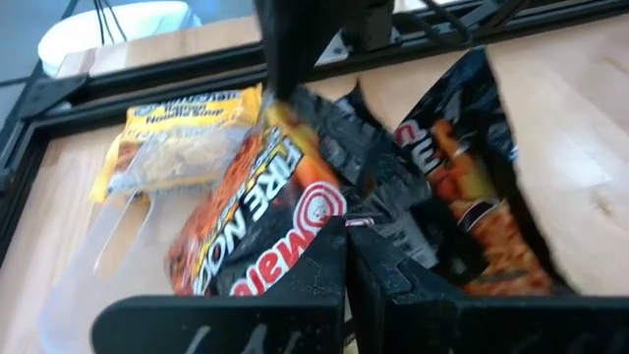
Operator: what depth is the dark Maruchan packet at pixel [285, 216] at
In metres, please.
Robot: Roughly 0.121 m
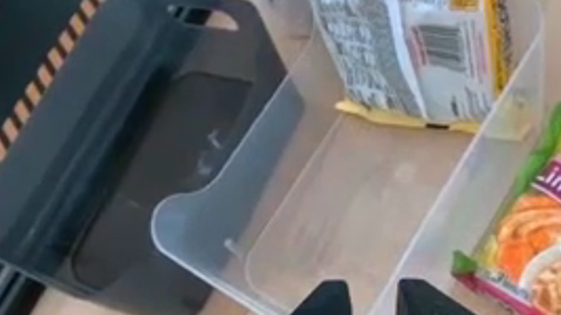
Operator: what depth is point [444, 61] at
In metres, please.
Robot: Roughly 0.338 m
